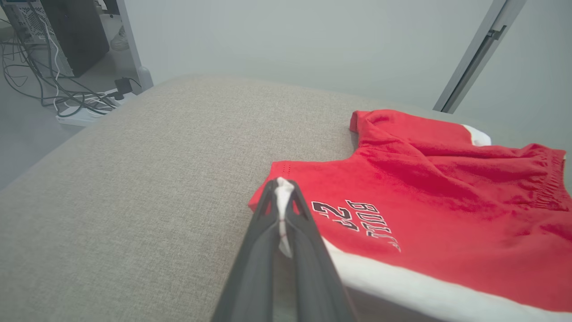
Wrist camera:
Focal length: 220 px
Query: How far does pixel 421,91 sit from pixel 76,58? (Unit: inches) Digits only.
Result: 71.8
Query: In terms of depth, which comes first from the camera: pixel 421,91 or pixel 223,232?
Result: pixel 223,232
Query: How far off is pixel 105,182 from pixel 518,102? (Unit: inches) Digits only.
Result: 39.5
Query: Let me know the depth of pixel 518,102. (Unit: inches) Digits only.
Result: 24.9
Query: What distance separates pixel 223,232 from pixel 386,184? (Unit: inches) Digits only.
Result: 6.2
Query: What's the distance from my viewpoint to pixel 105,182? (Unit: inches) Digits only.
Result: 8.3
